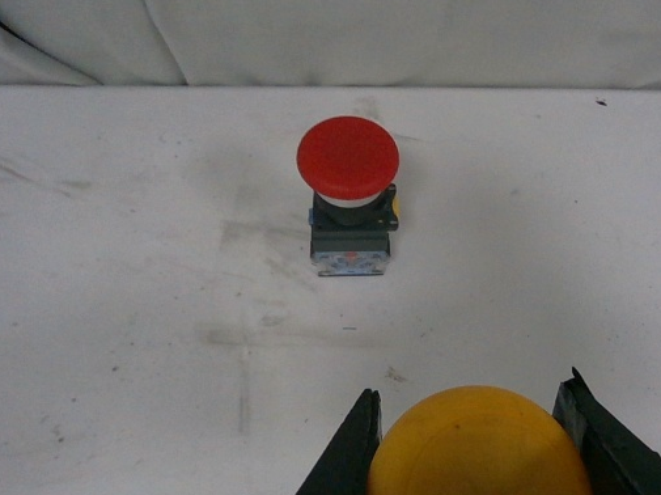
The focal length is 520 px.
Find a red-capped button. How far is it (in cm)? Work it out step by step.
Location: (348, 157)
Edges: (297, 158), (398, 158)
Apparent size = 398 - 297 = 101 px
True size ≈ 3.8 cm
Depth = focal length · true size / apparent size = 520 · 3.8 / 101 = 19.6 cm
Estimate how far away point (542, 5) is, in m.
0.255
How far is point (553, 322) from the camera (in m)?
0.254
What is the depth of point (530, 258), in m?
0.269
